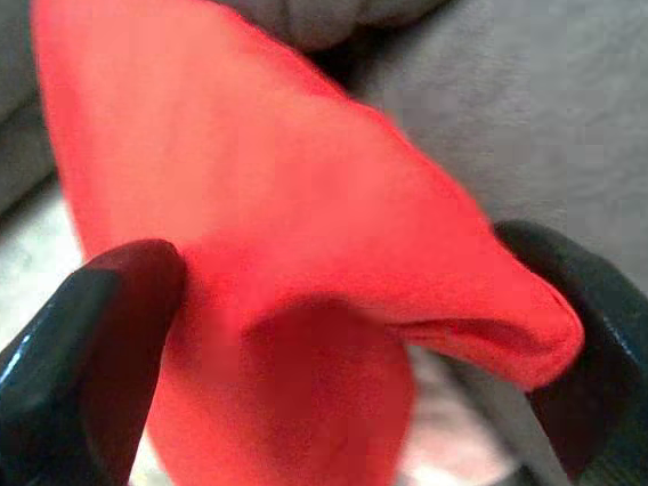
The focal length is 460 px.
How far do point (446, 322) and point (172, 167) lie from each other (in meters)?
0.084

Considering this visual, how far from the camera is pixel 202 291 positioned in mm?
91

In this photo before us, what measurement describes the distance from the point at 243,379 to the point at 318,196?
40 mm

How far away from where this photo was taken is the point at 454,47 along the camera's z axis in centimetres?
16.2

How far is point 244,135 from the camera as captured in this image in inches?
4.11

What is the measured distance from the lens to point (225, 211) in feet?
0.323

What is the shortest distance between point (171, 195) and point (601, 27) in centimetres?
12.8

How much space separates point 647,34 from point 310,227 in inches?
4.42

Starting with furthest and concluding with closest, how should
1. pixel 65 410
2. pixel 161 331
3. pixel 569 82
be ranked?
1. pixel 569 82
2. pixel 161 331
3. pixel 65 410

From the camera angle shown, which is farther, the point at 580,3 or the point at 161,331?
the point at 580,3

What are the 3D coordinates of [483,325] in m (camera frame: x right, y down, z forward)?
(0.023, 0.012, 0.068)

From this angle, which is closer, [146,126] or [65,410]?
[65,410]

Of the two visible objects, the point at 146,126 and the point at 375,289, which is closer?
the point at 375,289

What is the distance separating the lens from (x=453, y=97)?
0.159 metres

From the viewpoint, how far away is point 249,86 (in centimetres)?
11.8

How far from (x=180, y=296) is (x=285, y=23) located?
99 millimetres

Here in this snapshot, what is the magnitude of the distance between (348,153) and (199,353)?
0.164 feet

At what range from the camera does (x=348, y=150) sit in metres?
0.084

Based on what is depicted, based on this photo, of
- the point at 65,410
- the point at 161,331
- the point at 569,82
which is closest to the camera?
the point at 65,410

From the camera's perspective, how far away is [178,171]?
117 mm

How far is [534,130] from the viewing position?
0.139 m

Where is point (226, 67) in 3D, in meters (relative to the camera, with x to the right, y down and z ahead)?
(-0.027, -0.049, 0.128)

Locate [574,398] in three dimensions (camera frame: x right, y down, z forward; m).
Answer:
(0.038, 0.024, 0.070)
